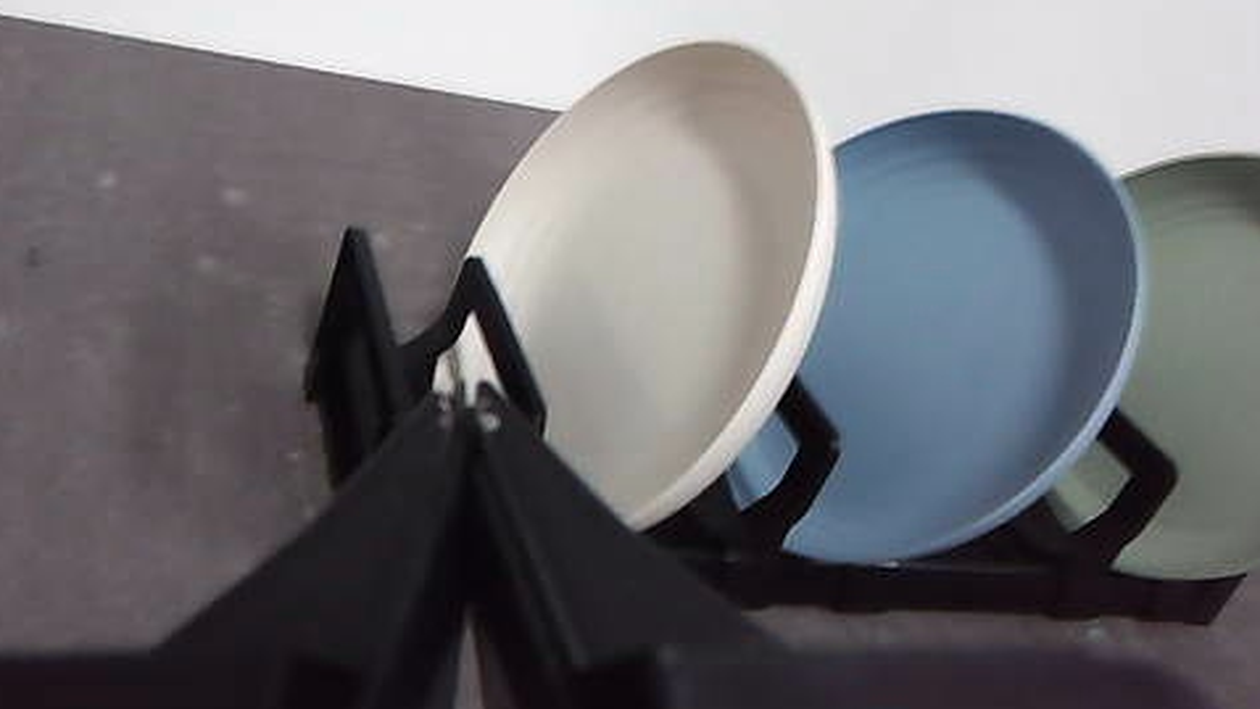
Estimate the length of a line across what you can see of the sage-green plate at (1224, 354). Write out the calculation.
Real span ≈ 19.3 cm
Opposite edges: (1202, 156), (1202, 575)
Apparent span = 575 - 156 = 419 px
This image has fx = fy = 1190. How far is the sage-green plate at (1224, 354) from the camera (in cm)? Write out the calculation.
Depth = focal length · real span / apparent span = 1190 · 19.3 / 419 = 54.8 cm
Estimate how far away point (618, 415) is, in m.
0.447
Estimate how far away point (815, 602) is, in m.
0.473
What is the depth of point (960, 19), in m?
0.915
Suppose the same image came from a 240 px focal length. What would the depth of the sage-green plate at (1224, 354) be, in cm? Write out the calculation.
Depth = focal length · real span / apparent span = 240 · 19.3 / 419 = 11.1 cm
